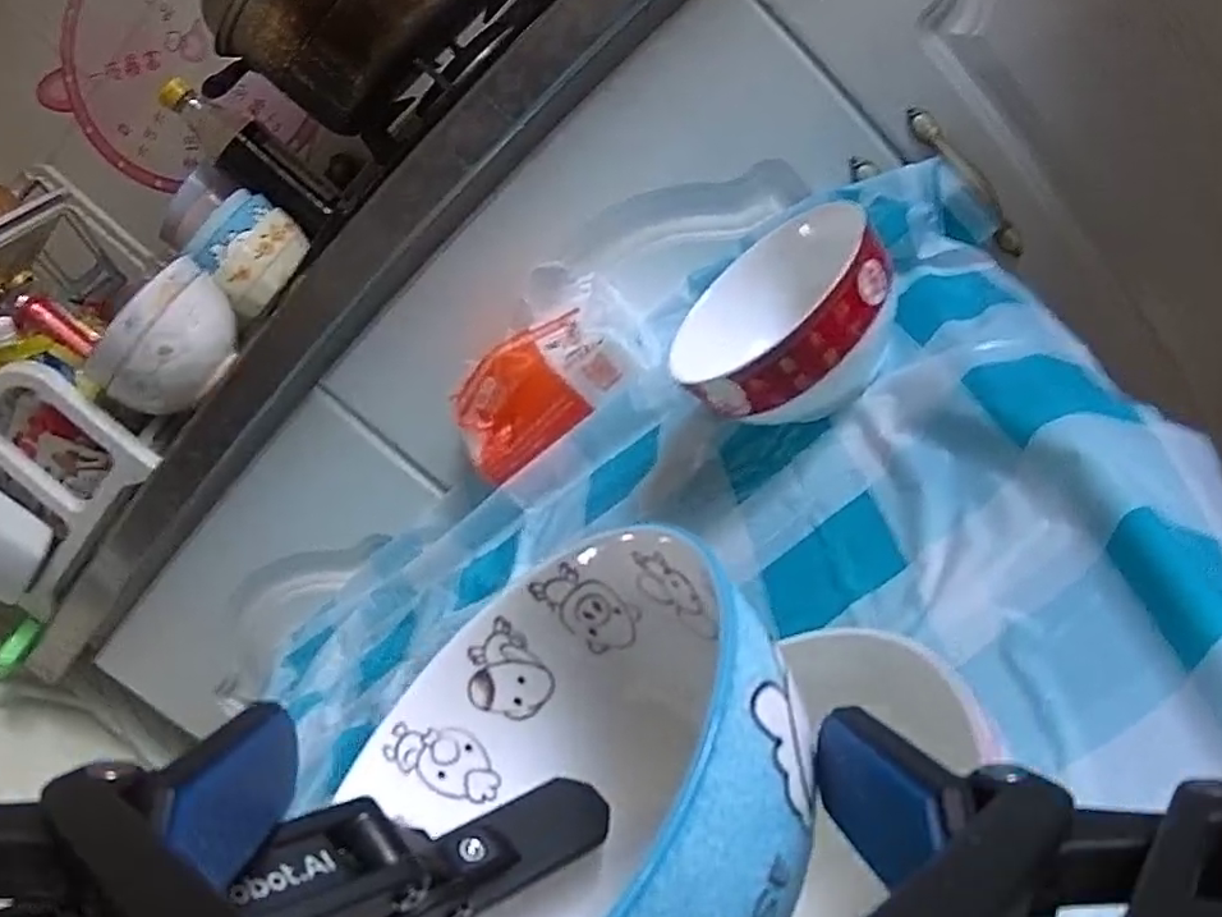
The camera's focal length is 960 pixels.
Operator: Width of the small red bowl seen at (744, 365) please. Tell me briefly.
Robot: Somewhere near 93 mm.
